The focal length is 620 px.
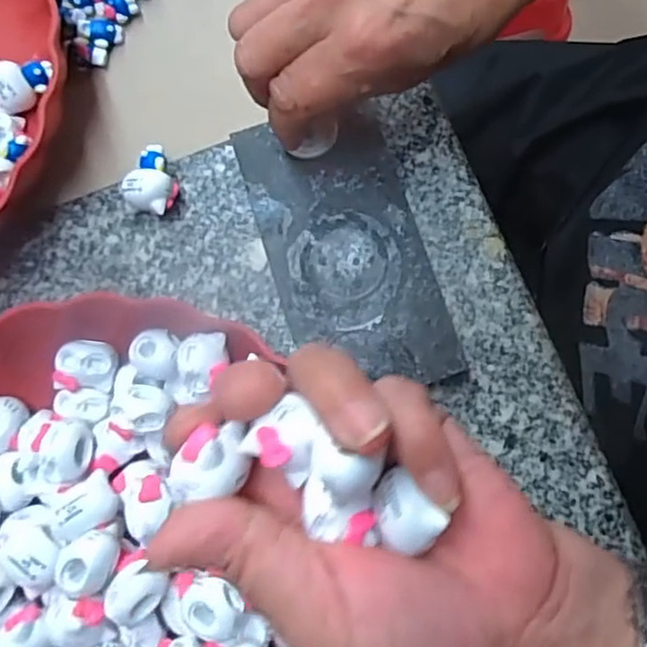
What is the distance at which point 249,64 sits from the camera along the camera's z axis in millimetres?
242

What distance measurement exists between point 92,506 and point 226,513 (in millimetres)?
122

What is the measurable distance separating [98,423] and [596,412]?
25.8 centimetres

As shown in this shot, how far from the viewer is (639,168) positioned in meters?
0.300

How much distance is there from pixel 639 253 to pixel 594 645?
191mm

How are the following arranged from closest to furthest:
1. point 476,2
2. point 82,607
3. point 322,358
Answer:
1. point 322,358
2. point 476,2
3. point 82,607

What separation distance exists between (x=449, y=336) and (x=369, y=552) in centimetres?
12.3

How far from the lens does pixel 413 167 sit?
318 mm

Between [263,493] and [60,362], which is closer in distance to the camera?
[263,493]

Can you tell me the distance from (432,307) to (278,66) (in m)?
0.129

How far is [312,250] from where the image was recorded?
11.88 inches

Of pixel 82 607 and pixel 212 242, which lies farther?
pixel 212 242

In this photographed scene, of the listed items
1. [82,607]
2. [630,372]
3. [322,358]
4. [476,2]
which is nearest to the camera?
[322,358]

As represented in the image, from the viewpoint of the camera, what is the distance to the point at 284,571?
186mm

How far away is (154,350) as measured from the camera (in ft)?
0.971

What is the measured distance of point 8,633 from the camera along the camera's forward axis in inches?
11.22

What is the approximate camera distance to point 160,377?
0.985 feet

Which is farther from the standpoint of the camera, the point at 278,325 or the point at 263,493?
the point at 278,325

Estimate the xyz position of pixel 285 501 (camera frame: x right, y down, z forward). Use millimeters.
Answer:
(-11, 55, 213)

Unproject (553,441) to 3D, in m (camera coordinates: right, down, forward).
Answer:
(0.111, 0.055, 0.299)

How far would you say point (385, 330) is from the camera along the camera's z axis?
0.295 metres

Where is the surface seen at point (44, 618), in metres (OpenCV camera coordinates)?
(-0.111, 0.117, 0.292)

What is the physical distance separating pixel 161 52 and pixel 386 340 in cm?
21.1
